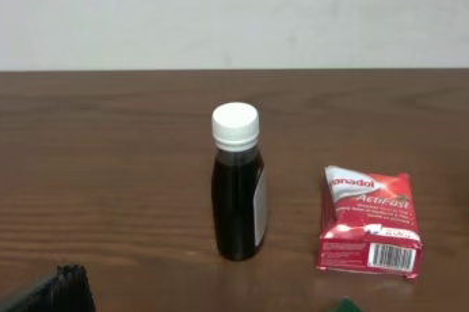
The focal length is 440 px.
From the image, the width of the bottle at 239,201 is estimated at 4 cm.
